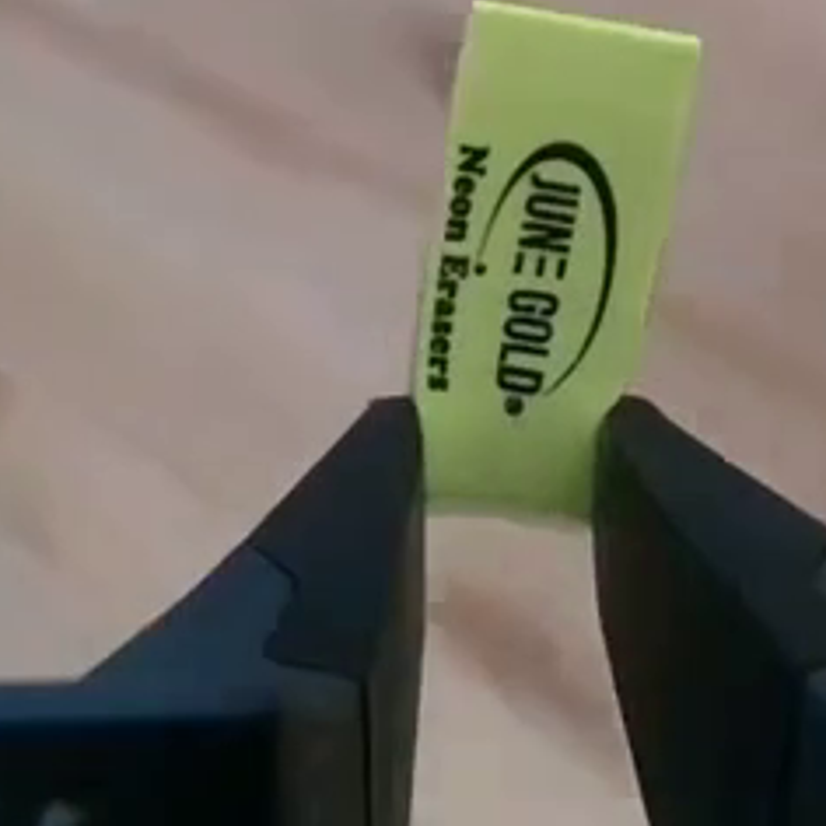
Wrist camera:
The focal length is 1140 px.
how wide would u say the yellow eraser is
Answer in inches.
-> 0.8 inches
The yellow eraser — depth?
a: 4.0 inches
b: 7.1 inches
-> a
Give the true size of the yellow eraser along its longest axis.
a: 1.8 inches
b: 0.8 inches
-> a
